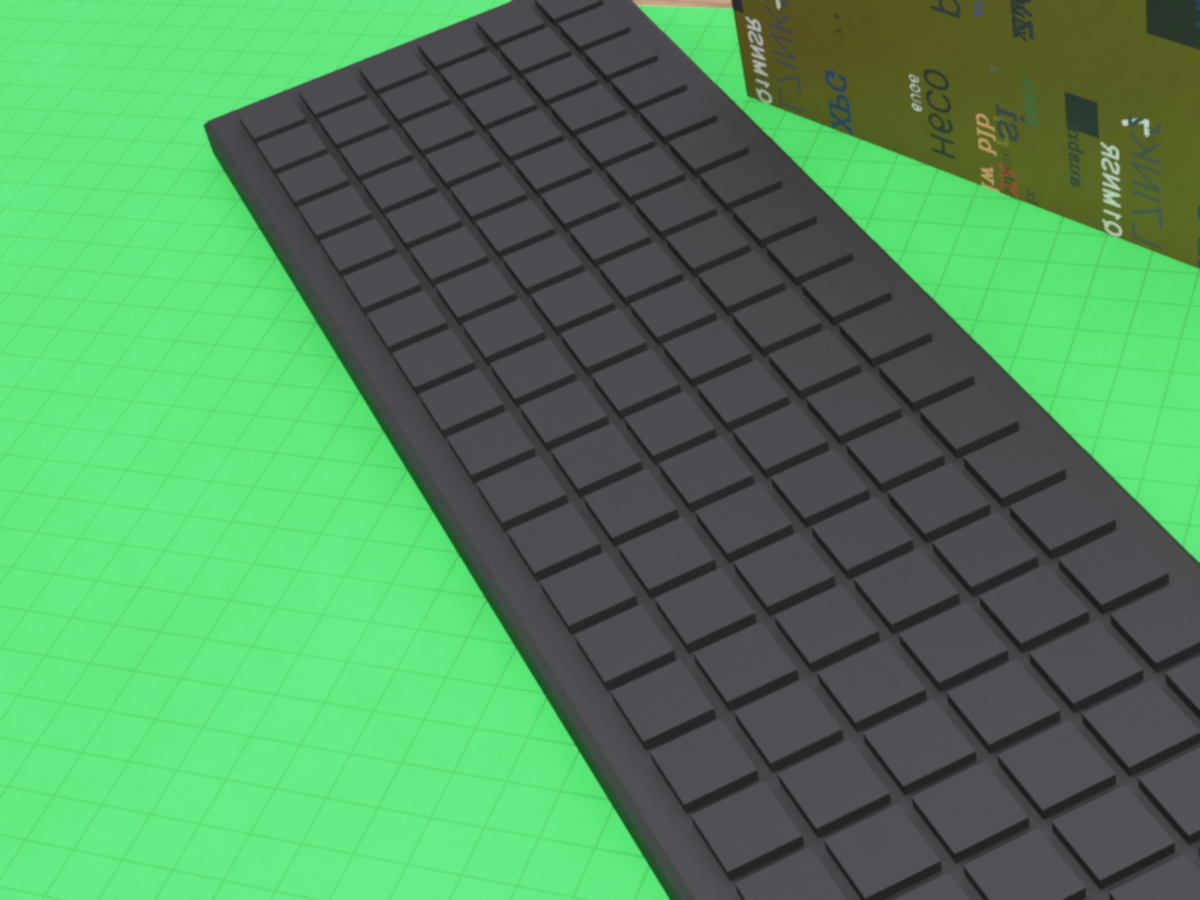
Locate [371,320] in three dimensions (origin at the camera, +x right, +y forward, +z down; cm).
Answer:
(-5.8, 57.8, -3.3)

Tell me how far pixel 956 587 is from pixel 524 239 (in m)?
0.170

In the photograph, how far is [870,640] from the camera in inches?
18.49

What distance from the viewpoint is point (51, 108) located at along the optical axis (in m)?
0.719

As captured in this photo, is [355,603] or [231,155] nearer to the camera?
[355,603]

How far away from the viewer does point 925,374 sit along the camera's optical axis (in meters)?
0.525

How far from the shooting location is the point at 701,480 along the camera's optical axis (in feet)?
1.680

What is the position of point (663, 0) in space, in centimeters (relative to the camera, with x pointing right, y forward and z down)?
(5.6, 200.8, -39.5)

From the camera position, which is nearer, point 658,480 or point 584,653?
point 584,653

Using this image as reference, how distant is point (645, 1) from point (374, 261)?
1457mm

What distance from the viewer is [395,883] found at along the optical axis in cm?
46.5

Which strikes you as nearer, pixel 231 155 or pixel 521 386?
pixel 521 386

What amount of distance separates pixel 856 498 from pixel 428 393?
11.3 cm

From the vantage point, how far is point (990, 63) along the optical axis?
57.1 cm

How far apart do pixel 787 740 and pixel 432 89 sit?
0.272 meters

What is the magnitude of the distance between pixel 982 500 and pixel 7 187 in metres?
0.339

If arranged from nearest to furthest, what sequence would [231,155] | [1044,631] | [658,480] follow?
[1044,631], [658,480], [231,155]

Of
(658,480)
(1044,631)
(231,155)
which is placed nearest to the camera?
(1044,631)

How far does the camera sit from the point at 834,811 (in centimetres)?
43.7

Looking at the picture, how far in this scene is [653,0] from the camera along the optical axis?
201.1 centimetres

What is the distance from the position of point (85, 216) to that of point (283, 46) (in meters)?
0.094

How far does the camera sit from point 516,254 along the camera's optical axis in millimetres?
588

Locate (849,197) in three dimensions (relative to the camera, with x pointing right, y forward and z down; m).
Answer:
(0.066, 0.609, -0.067)
